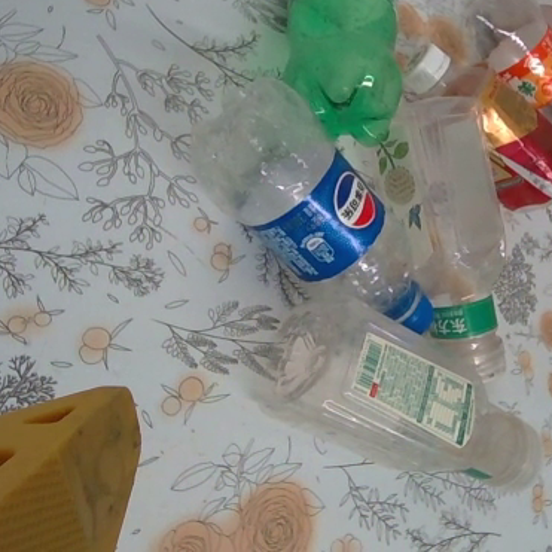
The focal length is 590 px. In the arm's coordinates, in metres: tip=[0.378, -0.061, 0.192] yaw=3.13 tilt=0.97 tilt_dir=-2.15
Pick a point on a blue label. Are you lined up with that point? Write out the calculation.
Blue label: at (329, 231)
Where the gripper would land if lowered straight down: (81, 406)
Error right in the picture ≈ 0.084 m
Error up in the picture ≈ 0.073 m
Picture right, in the arm's axes = (cos(yaw), sin(yaw)) = (cos(3.13), sin(3.13)) = (-1.000, 0.012)
Picture up, in the arm's axes = (-sin(yaw), cos(yaw)) = (-0.012, -1.000)
Move = error right * picture right + error up * picture up = 0.084 * (-1.000, 0.012) + 0.073 * (-0.012, -1.000) = (-0.085, -0.072) m
Target = tip + move = (0.378, -0.061) + (-0.085, -0.072) = (0.293, -0.133) m
Distance to move = sqrt((-0.085)^2 + (-0.072)^2) = 0.111 m
Lined up (within 0.02 m)? 0.111 >= 0.02, so no
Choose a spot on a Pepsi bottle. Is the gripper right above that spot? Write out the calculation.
Pepsi bottle: at (265, 161)
Where the gripper would land if lowered straight down: (81, 406)
Error right in the picture ≈ 0.048 m
Error up in the picture ≈ 0.097 m
Picture right, in the arm's axes = (cos(yaw), sin(yaw)) = (cos(3.13), sin(3.13)) = (-1.000, 0.012)
Picture up, in the arm's axes = (-sin(yaw), cos(yaw)) = (-0.012, -1.000)
Move = error right * picture right + error up * picture up = 0.048 * (-1.000, 0.012) + 0.097 * (-0.012, -1.000) = (-0.049, -0.096) m
Target = tip + move = (0.378, -0.061) + (-0.049, -0.096) = (0.329, -0.157) m
Distance to move = sqrt((-0.049)^2 + (-0.096)^2) = 0.108 m
Lined up (within 0.02 m)? 0.108 >= 0.02, so no
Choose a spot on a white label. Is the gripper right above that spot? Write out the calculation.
White label: at (398, 381)
Where the gripper would land if lowered straight down: (81, 406)
Error right in the picture ≈ 0.119 m
Error up in the picture ≈ 0.008 m
Picture right, in the arm's axes = (cos(yaw), sin(yaw)) = (cos(3.13), sin(3.13)) = (-1.000, 0.012)
Picture up, in the arm's axes = (-sin(yaw), cos(yaw)) = (-0.012, -1.000)
Move = error right * picture right + error up * picture up = 0.119 * (-1.000, 0.012) + 0.008 * (-0.012, -1.000) = (-0.119, -0.007) m
Target = tip + move = (0.378, -0.061) + (-0.119, -0.007) = (0.259, -0.068) m
Distance to move = sqrt((-0.119)^2 + (-0.007)^2) = 0.119 m
Lined up (within 0.02 m)? 0.119 >= 0.02, so no
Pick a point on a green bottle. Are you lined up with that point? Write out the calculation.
Green bottle: at (342, 67)
Where the gripper would land if lowered straight down: (81, 406)
Error right in the picture ≈ 0.085 m
Error up in the picture ≈ 0.152 m
Picture right, in the arm's axes = (cos(yaw), sin(yaw)) = (cos(3.13), sin(3.13)) = (-1.000, 0.012)
Picture up, in the arm's axes = (-sin(yaw), cos(yaw)) = (-0.012, -1.000)
Move = error right * picture right + error up * picture up = 0.085 * (-1.000, 0.012) + 0.152 * (-0.012, -1.000) = (-0.087, -0.151) m
Target = tip + move = (0.378, -0.061) + (-0.087, -0.151) = (0.291, -0.212) m
Distance to move = sqrt((-0.087)^2 + (-0.151)^2) = 0.174 m
Lined up (within 0.02 m)? 0.174 >= 0.02, so no
